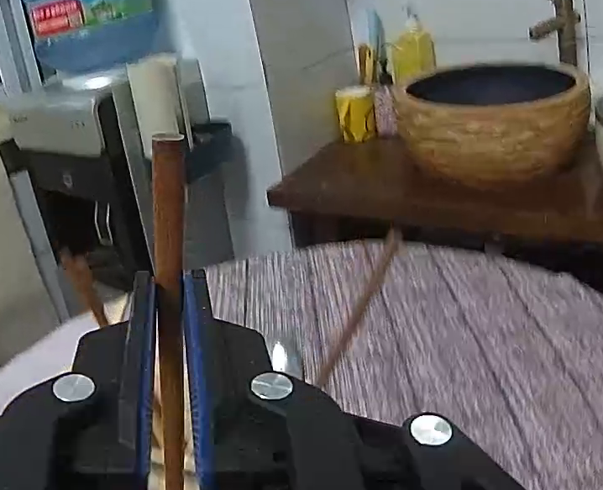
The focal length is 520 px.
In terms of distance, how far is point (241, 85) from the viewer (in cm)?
96.9

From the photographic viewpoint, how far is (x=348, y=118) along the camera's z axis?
1.134 metres

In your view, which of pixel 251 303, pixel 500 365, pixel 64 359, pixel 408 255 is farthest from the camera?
pixel 408 255

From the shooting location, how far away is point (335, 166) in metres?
1.029

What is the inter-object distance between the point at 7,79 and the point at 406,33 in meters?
0.915

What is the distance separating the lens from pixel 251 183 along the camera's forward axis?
3.534ft

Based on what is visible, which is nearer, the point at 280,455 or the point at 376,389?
the point at 280,455

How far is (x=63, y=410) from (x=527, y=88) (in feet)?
3.451

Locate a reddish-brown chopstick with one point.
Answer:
(168,368)

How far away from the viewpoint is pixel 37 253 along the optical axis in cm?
109.5

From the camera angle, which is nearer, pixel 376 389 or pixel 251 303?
pixel 376 389

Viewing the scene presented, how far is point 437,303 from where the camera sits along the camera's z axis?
0.598 m

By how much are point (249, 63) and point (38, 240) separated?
636 mm

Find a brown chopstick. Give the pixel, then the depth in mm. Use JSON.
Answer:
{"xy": [166, 200], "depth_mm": 109}

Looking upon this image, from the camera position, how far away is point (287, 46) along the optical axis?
0.988 m

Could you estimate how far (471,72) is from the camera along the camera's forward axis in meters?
1.005

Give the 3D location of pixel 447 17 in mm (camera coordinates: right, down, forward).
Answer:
(358, -492, 1074)

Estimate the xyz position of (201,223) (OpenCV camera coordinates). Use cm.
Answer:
(-21.4, -4.6, 109.0)

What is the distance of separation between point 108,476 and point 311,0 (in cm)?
112.8
